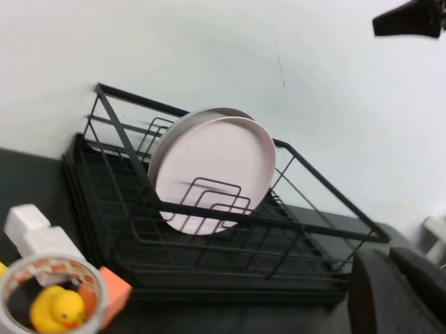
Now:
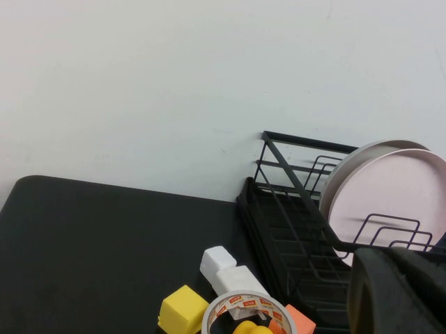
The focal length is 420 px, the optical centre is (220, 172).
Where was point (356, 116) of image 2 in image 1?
[194, 81]
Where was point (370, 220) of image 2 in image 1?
[196, 183]
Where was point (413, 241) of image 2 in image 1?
[234, 204]
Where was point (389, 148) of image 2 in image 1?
[218, 115]
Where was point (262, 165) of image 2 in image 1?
[92, 121]
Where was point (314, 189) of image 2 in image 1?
[148, 152]
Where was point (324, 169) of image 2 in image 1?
[159, 132]
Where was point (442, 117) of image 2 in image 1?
[270, 93]
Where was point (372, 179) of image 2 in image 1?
[201, 143]
